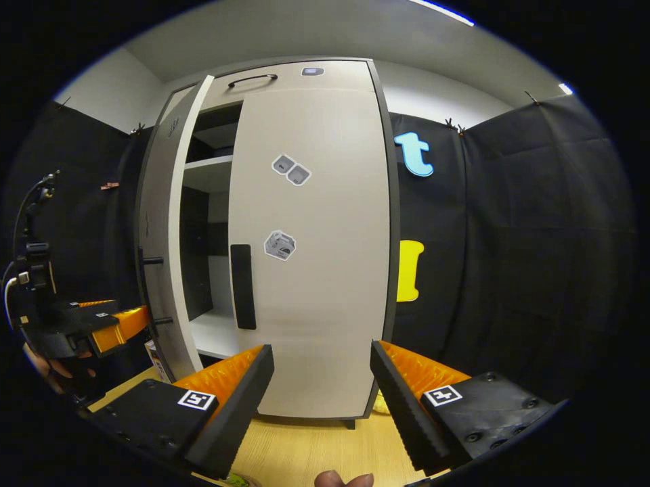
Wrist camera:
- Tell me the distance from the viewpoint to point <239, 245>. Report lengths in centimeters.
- about 28.6 cm
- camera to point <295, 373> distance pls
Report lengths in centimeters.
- about 32.4 cm
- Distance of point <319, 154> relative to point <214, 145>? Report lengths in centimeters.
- about 49.7 cm
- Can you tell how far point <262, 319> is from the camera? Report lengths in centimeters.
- about 31.3 cm
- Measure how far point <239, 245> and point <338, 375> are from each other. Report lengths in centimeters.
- about 31.1 cm
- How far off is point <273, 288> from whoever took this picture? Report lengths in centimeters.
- about 31.2 cm
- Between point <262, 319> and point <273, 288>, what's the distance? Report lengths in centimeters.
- about 6.3 cm
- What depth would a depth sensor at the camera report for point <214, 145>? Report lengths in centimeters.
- about 58.7 cm
